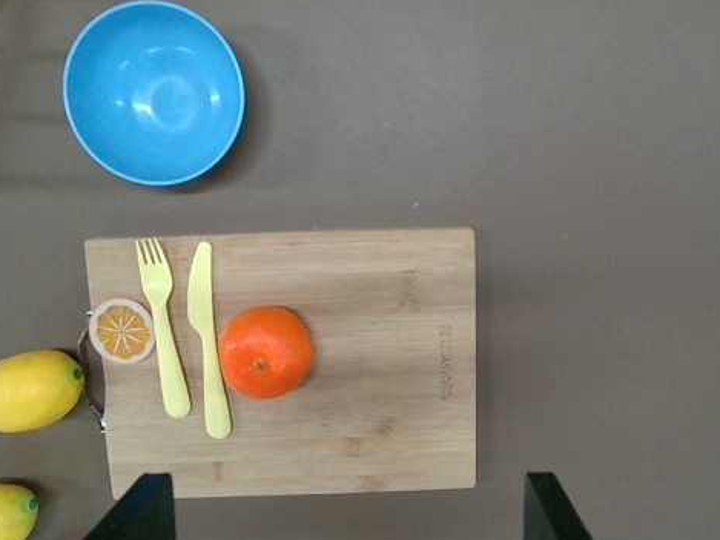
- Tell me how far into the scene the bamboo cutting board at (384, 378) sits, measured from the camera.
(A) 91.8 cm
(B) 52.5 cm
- B
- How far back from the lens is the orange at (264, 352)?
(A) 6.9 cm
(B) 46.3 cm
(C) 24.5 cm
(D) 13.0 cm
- B
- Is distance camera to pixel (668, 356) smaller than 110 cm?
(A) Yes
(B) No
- A
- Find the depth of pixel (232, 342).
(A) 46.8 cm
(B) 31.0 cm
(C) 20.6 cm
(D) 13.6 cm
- A
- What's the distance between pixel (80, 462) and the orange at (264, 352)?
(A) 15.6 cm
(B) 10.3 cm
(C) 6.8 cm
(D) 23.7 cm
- D
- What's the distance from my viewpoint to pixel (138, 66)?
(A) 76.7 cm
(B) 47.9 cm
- B
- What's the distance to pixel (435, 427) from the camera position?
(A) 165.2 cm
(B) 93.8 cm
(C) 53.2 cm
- C
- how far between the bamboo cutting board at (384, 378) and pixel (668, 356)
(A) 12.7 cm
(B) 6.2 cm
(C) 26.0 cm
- C
